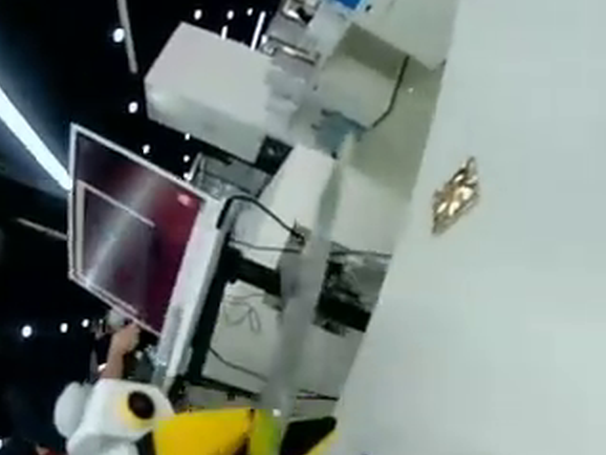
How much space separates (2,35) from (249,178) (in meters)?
3.726

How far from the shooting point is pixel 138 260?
60.1 centimetres

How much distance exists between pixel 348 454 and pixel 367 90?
3.520m

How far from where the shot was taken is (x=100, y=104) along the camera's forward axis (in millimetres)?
3865

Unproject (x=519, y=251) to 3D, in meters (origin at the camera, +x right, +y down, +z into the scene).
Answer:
(0.148, 0.011, 0.245)

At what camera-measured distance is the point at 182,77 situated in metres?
4.209

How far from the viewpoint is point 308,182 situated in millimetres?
1903

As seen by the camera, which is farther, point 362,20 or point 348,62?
point 348,62

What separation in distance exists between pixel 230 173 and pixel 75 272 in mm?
4812

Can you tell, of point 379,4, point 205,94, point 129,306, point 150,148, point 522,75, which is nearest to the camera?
point 522,75

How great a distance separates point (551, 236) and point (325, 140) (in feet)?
13.725

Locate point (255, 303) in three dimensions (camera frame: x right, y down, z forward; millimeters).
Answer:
(-206, 327, 1708)

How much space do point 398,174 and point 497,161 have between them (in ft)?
8.238

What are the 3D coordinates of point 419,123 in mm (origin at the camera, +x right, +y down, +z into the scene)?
(850, -768, 2759)

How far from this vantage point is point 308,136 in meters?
4.306

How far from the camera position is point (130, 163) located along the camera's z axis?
0.497 meters

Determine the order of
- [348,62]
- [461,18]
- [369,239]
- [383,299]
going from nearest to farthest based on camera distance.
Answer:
[383,299] < [461,18] < [369,239] < [348,62]

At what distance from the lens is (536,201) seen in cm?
24.8

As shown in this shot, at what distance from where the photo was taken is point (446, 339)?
0.278 meters

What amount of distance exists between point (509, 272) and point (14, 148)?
3.622 metres

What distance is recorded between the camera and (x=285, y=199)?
1.884 meters

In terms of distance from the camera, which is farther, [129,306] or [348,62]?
[348,62]
